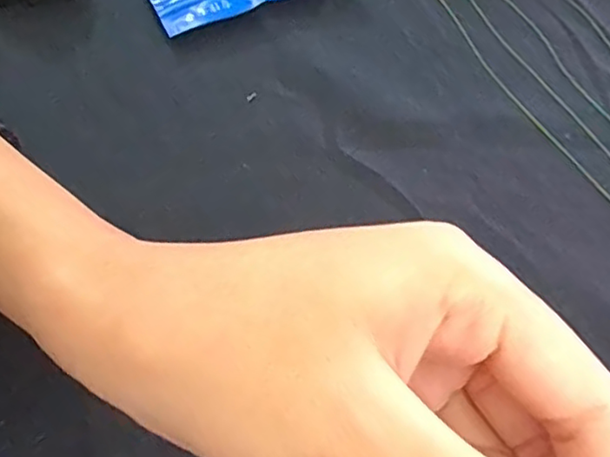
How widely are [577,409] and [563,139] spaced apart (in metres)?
0.176

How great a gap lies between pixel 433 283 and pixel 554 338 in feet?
0.085

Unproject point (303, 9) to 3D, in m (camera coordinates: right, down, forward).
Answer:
(-0.001, -0.108, 0.306)

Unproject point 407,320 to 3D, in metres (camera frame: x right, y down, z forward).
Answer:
(0.019, 0.017, 0.125)

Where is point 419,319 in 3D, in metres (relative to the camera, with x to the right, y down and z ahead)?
(0.021, 0.017, 0.126)

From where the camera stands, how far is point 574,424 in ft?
0.430

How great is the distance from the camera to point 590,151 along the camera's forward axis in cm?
27.7

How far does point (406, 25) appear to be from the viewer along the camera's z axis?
307 millimetres

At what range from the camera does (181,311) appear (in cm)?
12.0

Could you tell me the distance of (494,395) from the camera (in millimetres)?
147

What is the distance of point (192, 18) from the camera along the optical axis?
0.298 m

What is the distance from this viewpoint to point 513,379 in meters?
0.132

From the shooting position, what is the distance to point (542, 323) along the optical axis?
130mm

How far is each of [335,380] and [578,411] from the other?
50 mm

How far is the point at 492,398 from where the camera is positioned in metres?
0.148
